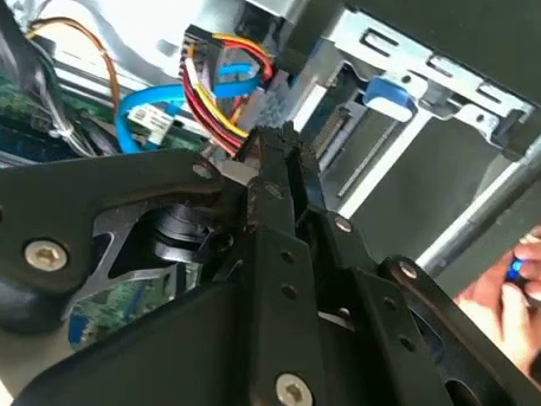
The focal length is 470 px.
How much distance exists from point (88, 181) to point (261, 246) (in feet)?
0.114

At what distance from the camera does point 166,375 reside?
0.064m

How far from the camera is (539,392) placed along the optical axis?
0.095 metres

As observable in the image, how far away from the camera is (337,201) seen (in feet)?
0.663

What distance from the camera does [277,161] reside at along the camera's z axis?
0.443 ft

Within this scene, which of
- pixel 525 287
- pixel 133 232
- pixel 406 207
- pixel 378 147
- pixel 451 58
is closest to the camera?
pixel 133 232

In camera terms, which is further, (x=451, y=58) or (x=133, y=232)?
(x=451, y=58)

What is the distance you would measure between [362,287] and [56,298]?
0.057m

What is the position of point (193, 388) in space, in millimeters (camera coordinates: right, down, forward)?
(-11, 26, 65)

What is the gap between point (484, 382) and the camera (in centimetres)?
9.5

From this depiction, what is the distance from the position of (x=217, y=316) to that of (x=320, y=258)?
0.044 metres

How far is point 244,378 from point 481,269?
17.1 centimetres

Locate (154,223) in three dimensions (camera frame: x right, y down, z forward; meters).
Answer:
(-0.027, 0.005, 0.107)

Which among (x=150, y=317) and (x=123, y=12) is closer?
(x=150, y=317)

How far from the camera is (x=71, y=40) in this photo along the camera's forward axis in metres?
0.287

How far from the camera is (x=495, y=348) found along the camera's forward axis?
103mm

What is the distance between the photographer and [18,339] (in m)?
0.065

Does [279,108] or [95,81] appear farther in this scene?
[95,81]

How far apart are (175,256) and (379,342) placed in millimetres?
50

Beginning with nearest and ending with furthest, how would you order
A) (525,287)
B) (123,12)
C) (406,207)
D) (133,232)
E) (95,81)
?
(133,232) < (406,207) < (123,12) < (95,81) < (525,287)

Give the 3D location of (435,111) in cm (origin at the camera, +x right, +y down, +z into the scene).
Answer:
(6.1, -3.4, 17.6)

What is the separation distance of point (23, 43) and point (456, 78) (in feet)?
0.513

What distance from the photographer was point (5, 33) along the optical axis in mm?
164
